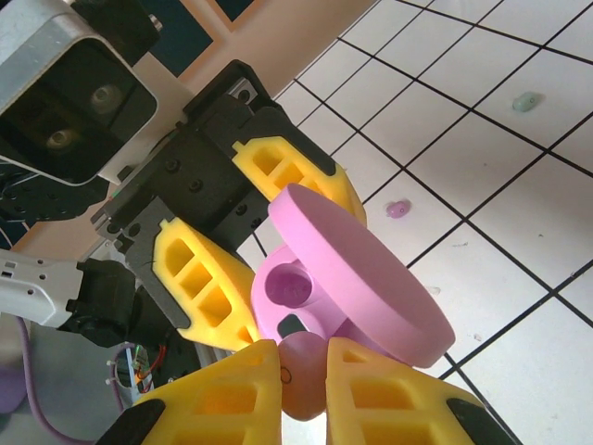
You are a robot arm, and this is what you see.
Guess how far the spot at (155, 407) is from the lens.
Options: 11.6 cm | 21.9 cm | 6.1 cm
6.1 cm

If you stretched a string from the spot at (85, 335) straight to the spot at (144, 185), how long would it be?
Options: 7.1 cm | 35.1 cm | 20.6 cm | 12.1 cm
35.1 cm

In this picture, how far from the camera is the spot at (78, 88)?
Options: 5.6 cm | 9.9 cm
9.9 cm

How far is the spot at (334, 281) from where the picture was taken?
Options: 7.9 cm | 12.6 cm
7.9 cm

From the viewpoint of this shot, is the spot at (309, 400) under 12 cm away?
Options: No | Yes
Yes

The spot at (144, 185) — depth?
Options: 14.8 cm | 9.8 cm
14.8 cm

